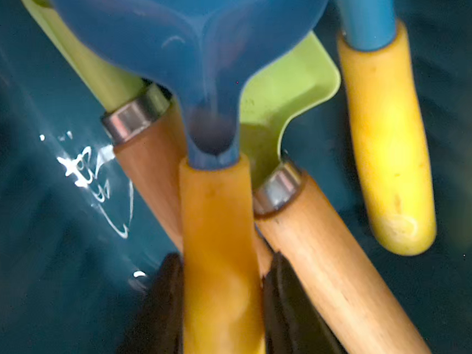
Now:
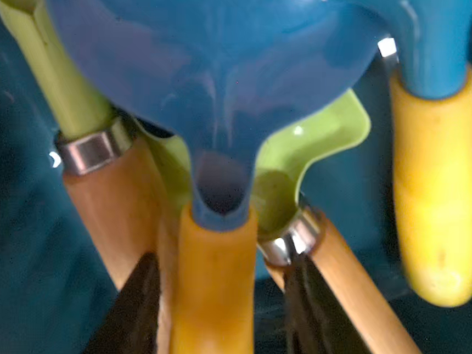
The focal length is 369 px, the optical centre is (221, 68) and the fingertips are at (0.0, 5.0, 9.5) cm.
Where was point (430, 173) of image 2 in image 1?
[376, 117]
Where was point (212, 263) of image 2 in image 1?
[209, 198]
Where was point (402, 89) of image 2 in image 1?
[344, 44]
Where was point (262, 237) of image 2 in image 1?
[254, 187]
